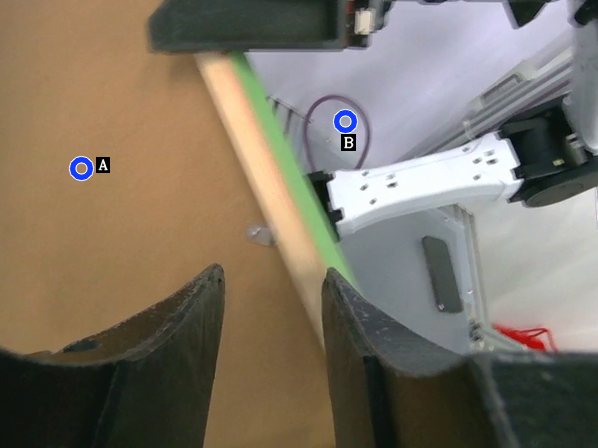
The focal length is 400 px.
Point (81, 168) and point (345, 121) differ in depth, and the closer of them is point (81, 168).
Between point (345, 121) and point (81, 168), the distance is 55.4 cm.
